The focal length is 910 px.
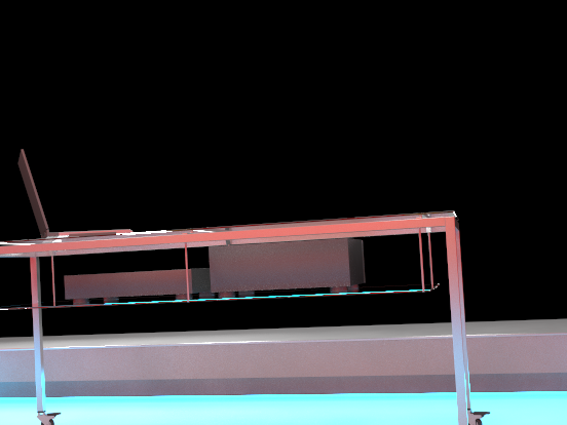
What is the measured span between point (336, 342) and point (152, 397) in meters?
0.92

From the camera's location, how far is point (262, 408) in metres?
3.66

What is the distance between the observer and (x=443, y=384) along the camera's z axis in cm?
389

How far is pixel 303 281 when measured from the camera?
2747 millimetres

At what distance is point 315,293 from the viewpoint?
2.73 metres

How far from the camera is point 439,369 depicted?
371cm

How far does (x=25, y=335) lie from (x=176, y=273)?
2.44 m

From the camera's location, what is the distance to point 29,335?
16.2 ft

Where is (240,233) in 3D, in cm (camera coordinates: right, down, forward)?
(-12, 6, 263)

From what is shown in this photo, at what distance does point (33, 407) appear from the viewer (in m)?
3.95

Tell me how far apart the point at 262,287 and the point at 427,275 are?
6.27ft

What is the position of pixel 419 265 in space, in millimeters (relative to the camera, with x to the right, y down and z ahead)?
(660, 260, 4531)

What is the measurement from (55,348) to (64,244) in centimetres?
145

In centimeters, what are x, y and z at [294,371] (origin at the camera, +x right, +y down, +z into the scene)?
(4, 67, 382)

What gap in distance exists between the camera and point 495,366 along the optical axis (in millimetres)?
3662

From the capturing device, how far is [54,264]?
493cm

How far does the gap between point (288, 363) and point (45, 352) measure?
3.69ft
